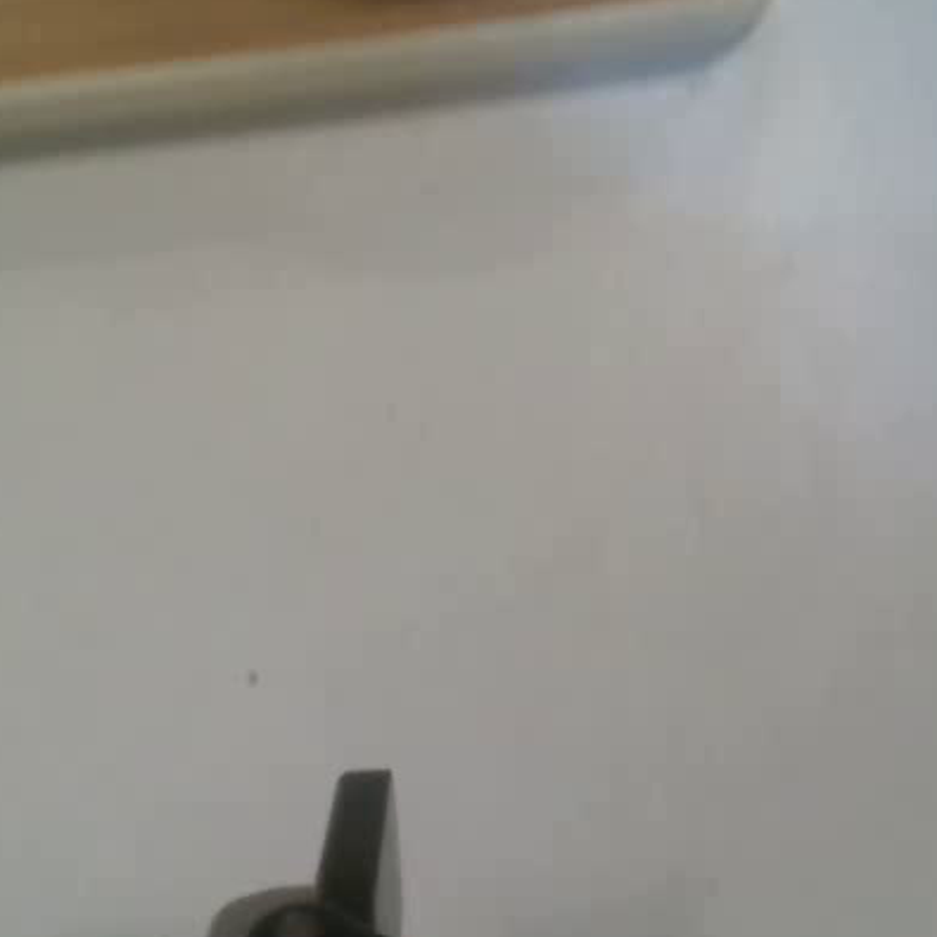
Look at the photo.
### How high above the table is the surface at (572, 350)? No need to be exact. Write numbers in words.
Zero inches

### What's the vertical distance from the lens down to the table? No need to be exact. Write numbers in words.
Thirteen inches

